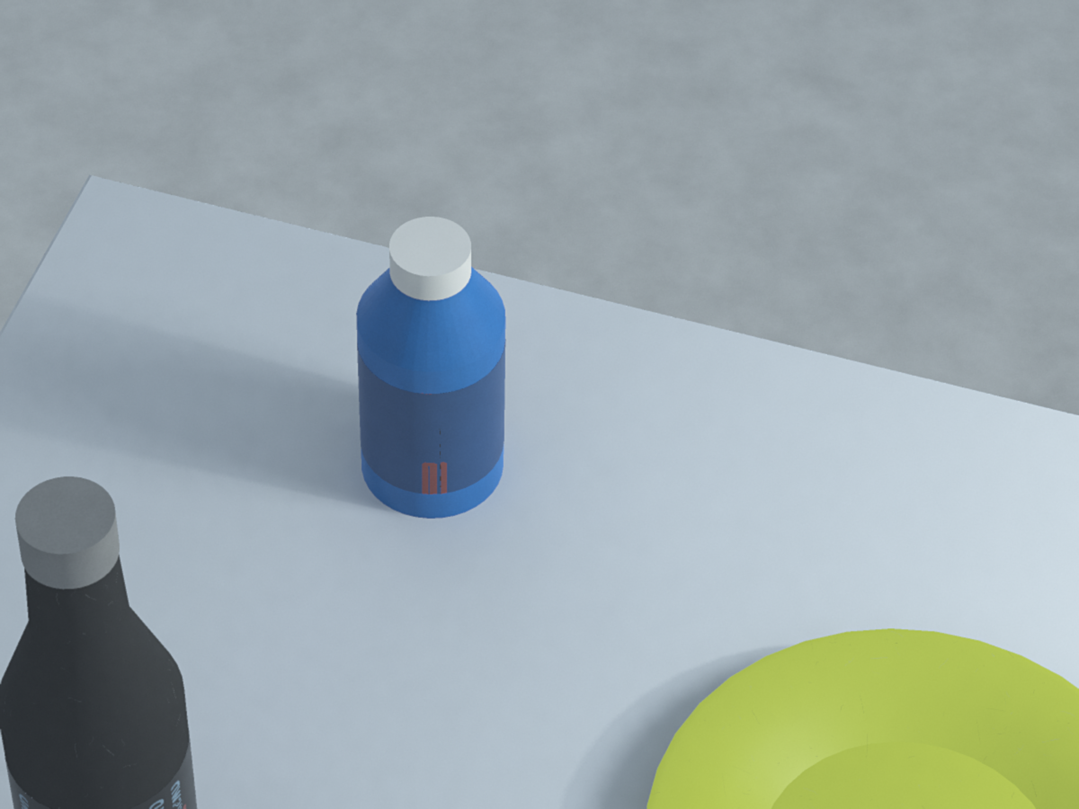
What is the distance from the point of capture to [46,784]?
1.08m

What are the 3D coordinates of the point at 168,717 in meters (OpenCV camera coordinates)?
(-0.118, 0.100, 1.085)

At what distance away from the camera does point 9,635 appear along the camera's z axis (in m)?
1.28

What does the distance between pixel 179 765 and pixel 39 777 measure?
0.05 m

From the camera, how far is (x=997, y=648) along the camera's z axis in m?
1.26

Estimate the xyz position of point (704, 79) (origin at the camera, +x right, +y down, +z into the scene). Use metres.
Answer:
(0.138, -0.272, 2.854)

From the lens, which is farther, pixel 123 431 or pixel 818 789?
pixel 123 431

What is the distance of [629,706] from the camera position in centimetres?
126.6

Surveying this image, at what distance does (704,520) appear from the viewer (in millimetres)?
1325

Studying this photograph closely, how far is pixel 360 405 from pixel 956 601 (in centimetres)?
23.9

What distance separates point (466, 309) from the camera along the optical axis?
125.6cm

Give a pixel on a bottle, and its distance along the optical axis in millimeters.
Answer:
(88, 670), 1057 millimeters

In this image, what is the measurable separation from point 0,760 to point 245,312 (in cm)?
23.5

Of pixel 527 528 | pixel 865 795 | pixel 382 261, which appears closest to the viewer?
pixel 865 795

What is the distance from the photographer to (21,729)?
1077 mm

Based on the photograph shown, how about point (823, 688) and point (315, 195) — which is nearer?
point (823, 688)

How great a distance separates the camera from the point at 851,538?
1.32 m

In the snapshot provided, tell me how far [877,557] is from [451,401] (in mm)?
178
